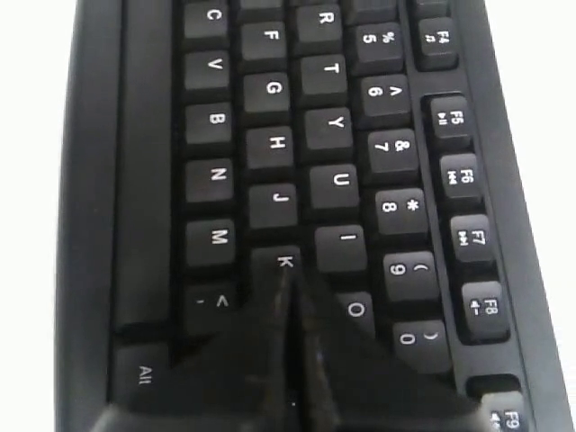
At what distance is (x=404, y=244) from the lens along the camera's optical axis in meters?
0.130

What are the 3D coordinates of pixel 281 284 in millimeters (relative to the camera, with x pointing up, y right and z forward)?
(-20, -1, 102)

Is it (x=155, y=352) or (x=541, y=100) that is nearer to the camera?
(x=155, y=352)

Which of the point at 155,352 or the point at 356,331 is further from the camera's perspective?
the point at 155,352

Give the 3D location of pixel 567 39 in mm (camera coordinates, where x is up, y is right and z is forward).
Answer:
(59, 103, 164)

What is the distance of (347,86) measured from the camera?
0.144 metres

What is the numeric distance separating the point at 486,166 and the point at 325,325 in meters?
0.082

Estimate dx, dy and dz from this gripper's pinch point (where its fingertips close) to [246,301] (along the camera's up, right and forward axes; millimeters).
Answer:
(5, -13, 6)

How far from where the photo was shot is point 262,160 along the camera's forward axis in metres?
0.137

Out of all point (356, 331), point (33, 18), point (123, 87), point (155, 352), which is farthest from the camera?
point (33, 18)

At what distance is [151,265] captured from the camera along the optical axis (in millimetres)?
129

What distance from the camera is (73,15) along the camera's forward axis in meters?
0.169

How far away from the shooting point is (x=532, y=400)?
4.66 inches

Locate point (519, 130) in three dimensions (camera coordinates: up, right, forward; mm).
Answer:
(24, 81, 155)

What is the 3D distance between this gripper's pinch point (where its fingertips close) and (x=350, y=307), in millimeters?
17

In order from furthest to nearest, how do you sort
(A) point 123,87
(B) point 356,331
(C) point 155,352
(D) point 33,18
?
(D) point 33,18, (A) point 123,87, (C) point 155,352, (B) point 356,331

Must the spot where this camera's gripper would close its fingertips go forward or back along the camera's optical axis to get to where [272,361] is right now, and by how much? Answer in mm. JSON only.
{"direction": "back", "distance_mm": 50}

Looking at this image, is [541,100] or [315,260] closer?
[315,260]

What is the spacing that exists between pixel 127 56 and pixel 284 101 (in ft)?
0.181

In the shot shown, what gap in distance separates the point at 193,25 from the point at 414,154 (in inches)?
3.30

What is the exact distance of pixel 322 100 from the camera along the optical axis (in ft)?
0.467

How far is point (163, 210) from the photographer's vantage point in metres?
0.134

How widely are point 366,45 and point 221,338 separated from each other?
107mm

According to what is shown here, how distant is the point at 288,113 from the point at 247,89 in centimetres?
1.5

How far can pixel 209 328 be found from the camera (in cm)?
12.4

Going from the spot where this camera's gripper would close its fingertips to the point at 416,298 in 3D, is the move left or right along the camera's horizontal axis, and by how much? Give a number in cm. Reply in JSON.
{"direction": "right", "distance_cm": 3.5}

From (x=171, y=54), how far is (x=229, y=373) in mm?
114
